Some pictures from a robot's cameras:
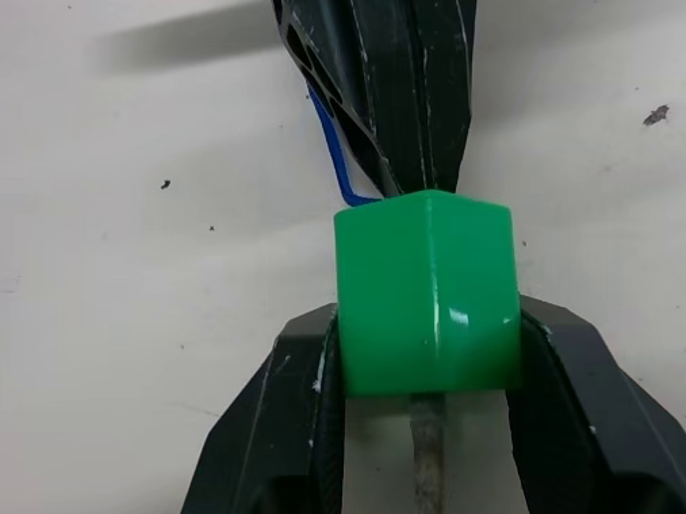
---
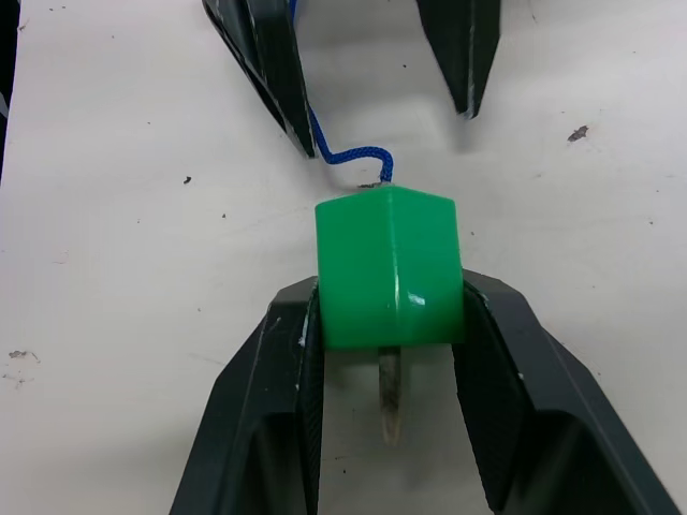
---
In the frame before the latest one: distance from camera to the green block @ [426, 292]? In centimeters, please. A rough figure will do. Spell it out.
seven centimetres
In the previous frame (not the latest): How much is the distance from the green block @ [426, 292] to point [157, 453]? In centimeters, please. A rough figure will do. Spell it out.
six centimetres
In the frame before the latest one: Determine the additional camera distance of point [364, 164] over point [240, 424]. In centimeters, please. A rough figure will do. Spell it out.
three centimetres
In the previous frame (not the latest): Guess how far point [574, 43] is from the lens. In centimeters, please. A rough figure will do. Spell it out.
twelve centimetres
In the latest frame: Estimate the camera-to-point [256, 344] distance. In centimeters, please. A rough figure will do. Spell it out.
seven centimetres
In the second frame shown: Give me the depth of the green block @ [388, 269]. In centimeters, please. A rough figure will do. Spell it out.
eight centimetres
